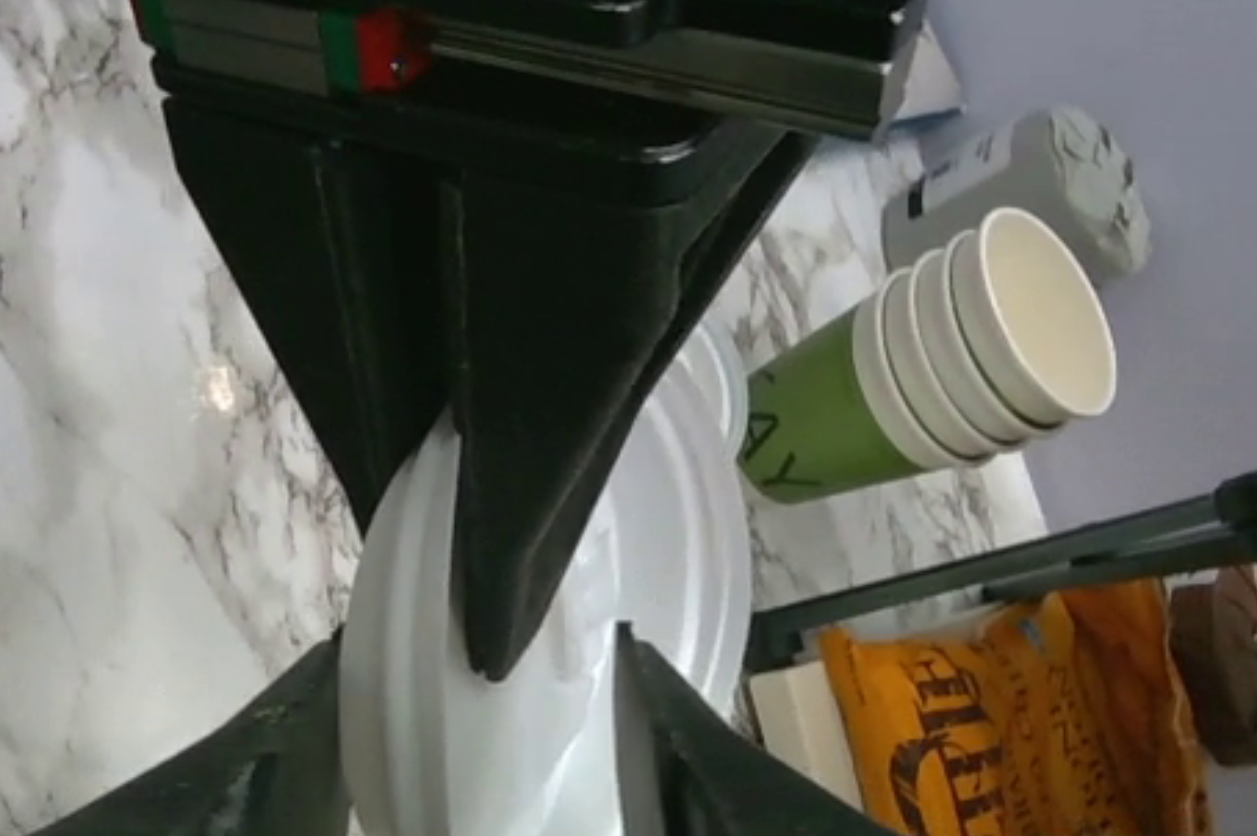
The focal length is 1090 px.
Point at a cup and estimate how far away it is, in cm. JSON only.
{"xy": [1034, 325], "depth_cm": 41.2}
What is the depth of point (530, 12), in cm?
8.7
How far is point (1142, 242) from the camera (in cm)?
61.4
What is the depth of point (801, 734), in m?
0.462
